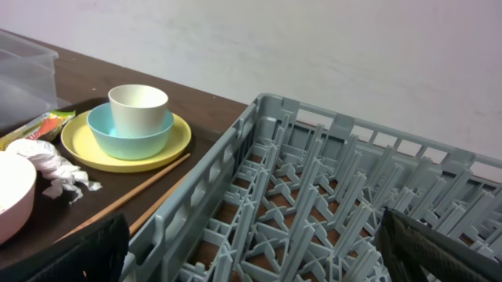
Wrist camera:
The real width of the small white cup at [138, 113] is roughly 67 millimetres.
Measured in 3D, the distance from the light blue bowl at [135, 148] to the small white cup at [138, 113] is 50 millimetres.
